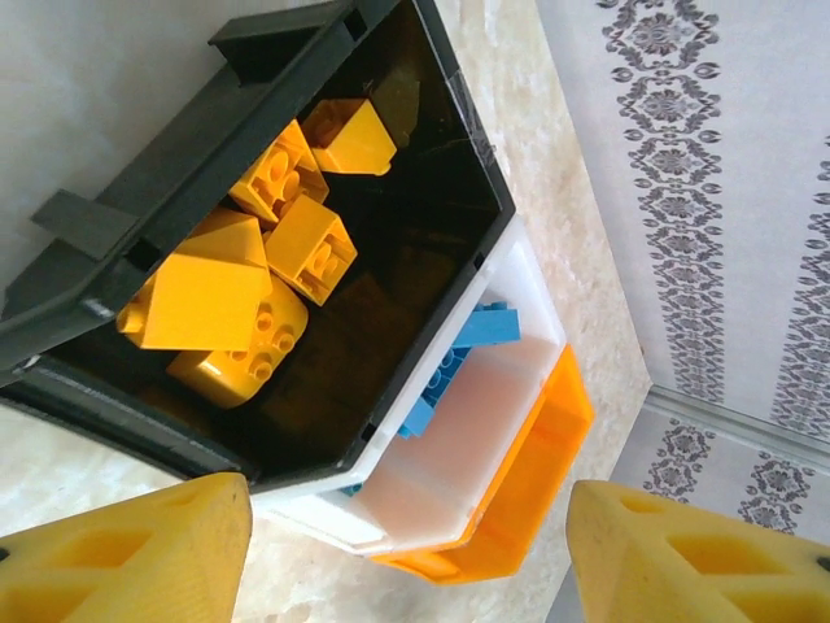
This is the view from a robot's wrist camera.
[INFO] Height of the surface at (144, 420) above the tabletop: 0.045 m
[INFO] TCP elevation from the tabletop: 0.157 m
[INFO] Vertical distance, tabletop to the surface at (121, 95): 0.000 m
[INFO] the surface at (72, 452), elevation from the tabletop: 0.000 m
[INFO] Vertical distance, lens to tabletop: 0.206 m
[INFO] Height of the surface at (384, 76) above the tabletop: 0.051 m
